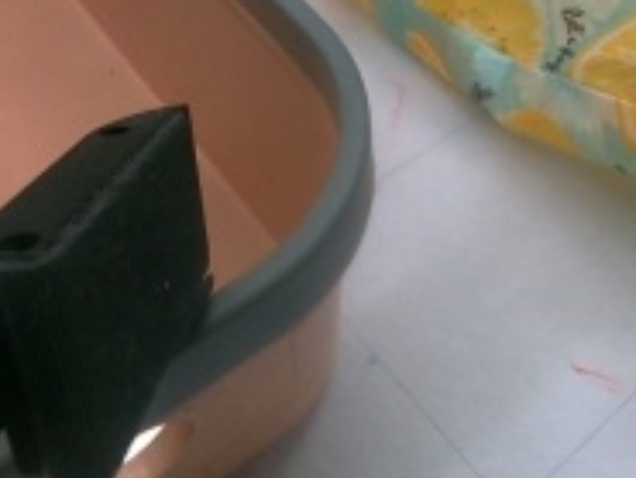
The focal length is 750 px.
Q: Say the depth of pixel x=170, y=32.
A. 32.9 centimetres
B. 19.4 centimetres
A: B.
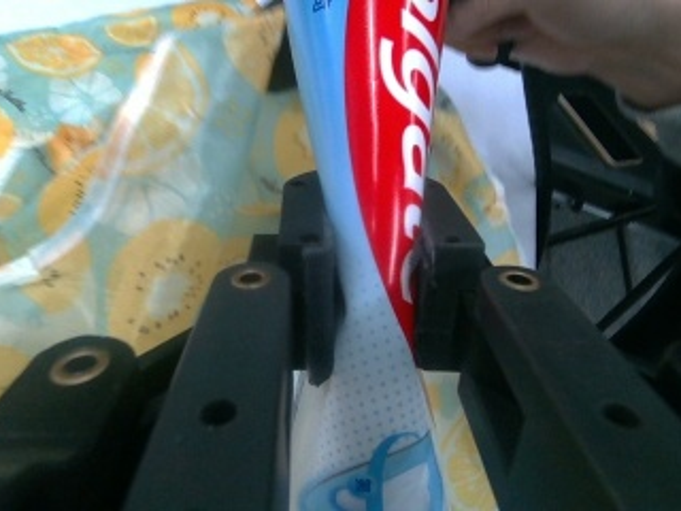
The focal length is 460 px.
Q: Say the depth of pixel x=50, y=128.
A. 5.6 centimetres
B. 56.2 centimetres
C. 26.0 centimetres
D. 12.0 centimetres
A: C.
